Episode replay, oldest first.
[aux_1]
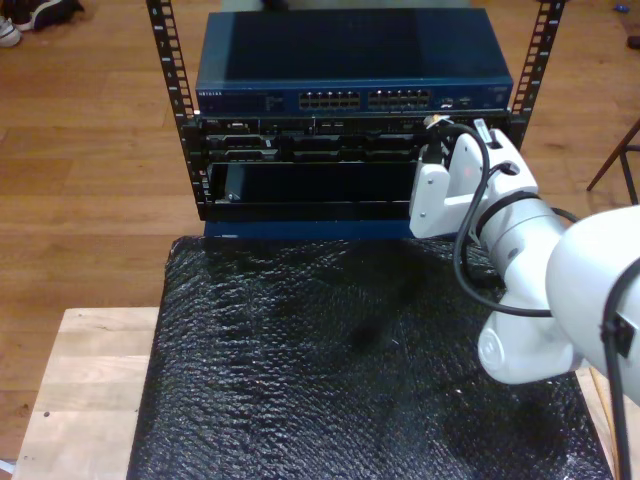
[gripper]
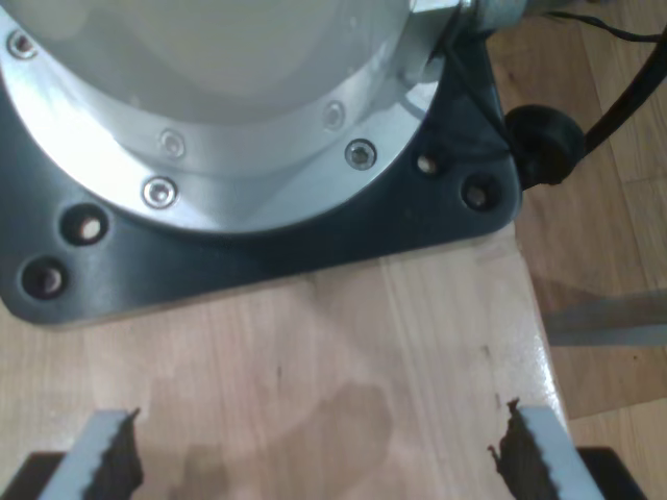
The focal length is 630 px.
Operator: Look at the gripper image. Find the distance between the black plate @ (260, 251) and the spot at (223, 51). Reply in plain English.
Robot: ~0.073 m
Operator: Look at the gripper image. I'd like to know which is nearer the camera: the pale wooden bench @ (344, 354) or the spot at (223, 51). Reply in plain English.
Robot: The spot at (223, 51), I think.
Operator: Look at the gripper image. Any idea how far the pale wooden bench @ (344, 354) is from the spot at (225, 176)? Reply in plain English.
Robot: About 0.060 m, straight-line.
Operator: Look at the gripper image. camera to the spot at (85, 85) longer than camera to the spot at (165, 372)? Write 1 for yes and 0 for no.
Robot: 0
